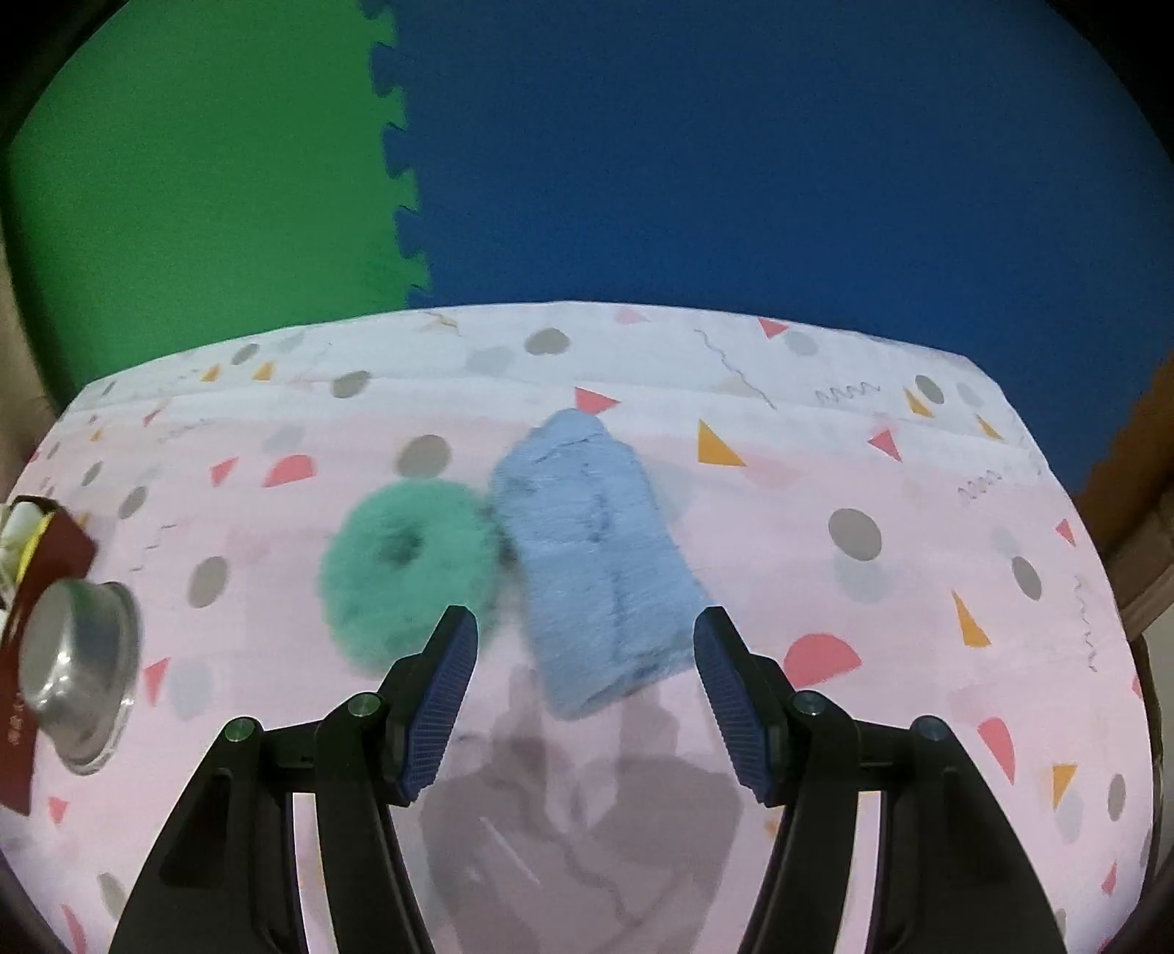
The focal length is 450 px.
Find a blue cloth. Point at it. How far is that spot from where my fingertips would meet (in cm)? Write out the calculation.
Where the fingertips would meet: at (588, 624), depth ≈ 12.9 cm
Blue cloth: at (617, 601), depth ≈ 14.1 cm
Ahead = object depth − fingertip depth = 14.1 − 12.9 = 1.2 cm
Right of the fingertips ≈ 0.9 cm
Down from the fingertips ≈ -0.4 cm
Straight-line distance = √(ahead² + right² + down²) = √(1.2² + 0.9² + (-0.4)²) = 1.6 cm
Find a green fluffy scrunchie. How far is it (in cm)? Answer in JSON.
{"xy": [417, 548], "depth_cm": 16.3}
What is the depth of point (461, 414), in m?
0.249
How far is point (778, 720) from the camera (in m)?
0.068
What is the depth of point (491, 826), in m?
0.119
